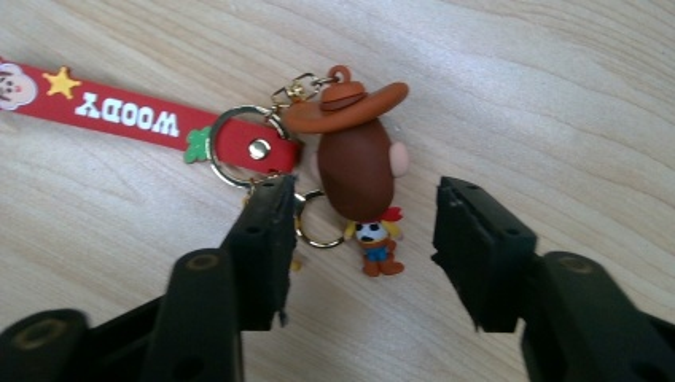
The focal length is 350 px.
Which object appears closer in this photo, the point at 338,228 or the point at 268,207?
the point at 268,207

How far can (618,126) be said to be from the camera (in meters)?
0.137

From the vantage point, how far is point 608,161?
0.138 m

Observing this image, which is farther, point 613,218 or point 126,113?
point 613,218

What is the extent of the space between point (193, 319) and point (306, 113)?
7.2 cm

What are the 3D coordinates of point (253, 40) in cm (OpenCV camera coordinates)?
(-3.1, -5.5, 12.7)

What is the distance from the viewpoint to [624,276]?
0.144m

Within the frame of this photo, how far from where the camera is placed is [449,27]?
0.130m

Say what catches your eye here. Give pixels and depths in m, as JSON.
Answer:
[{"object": "red strap", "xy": [120, 112], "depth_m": 0.119}]

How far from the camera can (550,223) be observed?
0.460ft

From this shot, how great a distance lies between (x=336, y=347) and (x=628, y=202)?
13.3 centimetres

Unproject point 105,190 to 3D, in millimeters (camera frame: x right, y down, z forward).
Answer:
(-88, 0, 131)

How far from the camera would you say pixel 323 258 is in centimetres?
13.8

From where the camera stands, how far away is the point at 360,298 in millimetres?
140

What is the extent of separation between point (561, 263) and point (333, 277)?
87mm

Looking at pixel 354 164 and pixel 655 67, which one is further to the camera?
pixel 655 67

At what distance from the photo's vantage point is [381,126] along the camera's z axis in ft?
0.362
